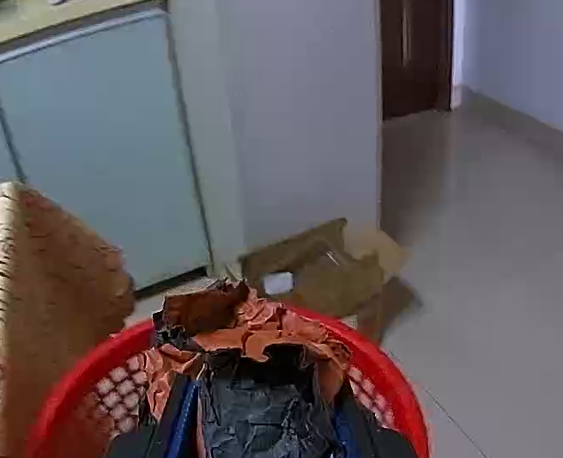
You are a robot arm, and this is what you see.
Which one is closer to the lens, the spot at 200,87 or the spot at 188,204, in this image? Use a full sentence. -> Of the spot at 200,87 and the spot at 188,204, the one in front from the camera's view is the spot at 200,87.
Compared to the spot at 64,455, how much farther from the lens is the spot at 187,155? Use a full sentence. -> The spot at 187,155 sits deeper in the scene than the spot at 64,455, by 94.0cm.
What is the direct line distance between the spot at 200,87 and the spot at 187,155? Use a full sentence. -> Taking depth into account, the spot at 200,87 and the spot at 187,155 are 22.8cm apart.
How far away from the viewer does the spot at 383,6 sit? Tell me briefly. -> The spot at 383,6 lies at roughly 194.2cm from the camera.
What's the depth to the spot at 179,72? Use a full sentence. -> The range from the camera to the spot at 179,72 is 107.2cm.
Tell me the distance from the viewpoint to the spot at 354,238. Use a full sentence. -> The range from the camera to the spot at 354,238 is 112.6cm.
